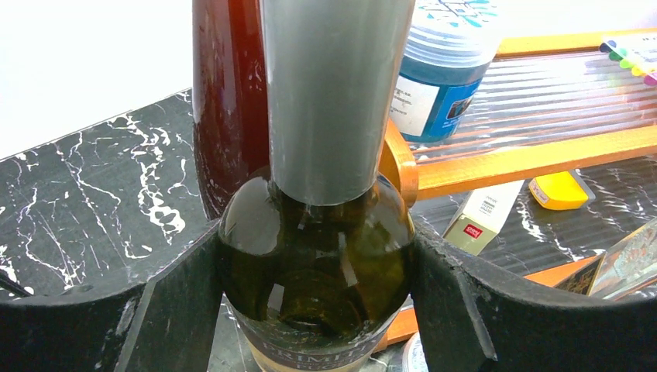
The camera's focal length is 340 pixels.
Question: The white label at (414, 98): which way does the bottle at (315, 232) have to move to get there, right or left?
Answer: right

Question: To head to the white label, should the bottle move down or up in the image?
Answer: up

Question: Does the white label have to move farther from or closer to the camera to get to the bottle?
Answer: closer

